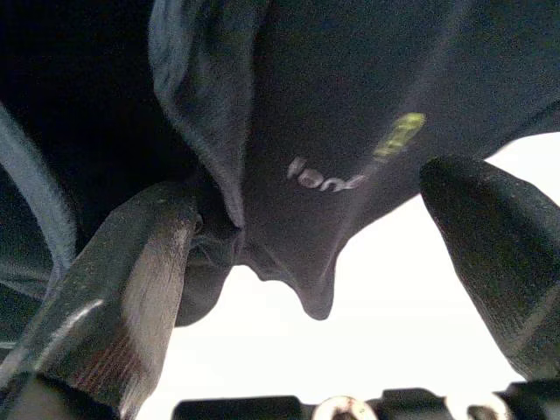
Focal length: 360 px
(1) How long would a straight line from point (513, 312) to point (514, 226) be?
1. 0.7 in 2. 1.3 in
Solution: 1
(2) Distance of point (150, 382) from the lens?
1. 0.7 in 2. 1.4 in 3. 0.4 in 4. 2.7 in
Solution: 4
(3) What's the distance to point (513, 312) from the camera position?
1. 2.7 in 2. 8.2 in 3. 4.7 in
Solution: 1
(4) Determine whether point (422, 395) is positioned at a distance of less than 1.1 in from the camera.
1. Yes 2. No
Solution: 2
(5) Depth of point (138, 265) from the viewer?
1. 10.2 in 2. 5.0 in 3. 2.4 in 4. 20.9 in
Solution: 3
